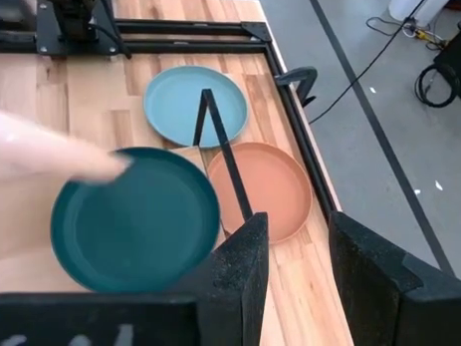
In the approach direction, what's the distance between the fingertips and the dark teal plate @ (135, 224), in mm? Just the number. 255
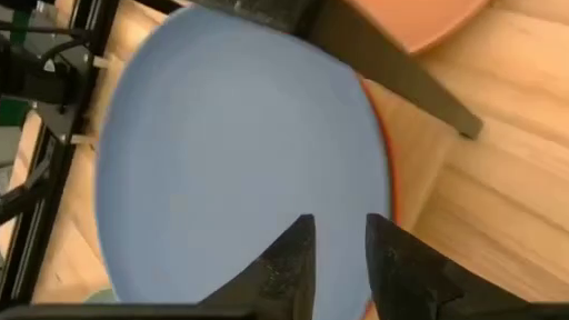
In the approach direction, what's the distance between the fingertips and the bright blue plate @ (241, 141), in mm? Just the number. 101
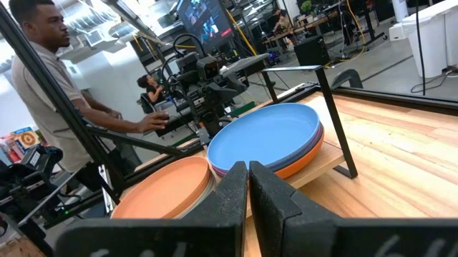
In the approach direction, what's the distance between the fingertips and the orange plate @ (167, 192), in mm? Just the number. 248
